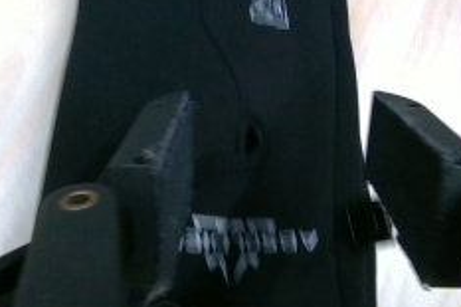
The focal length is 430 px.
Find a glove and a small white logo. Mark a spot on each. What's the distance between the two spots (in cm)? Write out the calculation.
Glove: at (212, 10), depth ≈ 17.1 cm
Small white logo: at (268, 6), depth ≈ 17.5 cm
Offset across the image ≈ 2.3 cm
Depth offset = 17.5 − 17.1 = 0.4 cm
Straight-line distance = √(offset across the image² + depth offset²) = √(2.3² + 0.4²) = 2.3 cm
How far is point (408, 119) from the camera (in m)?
0.085
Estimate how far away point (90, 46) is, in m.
0.156
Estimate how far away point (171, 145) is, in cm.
8.2
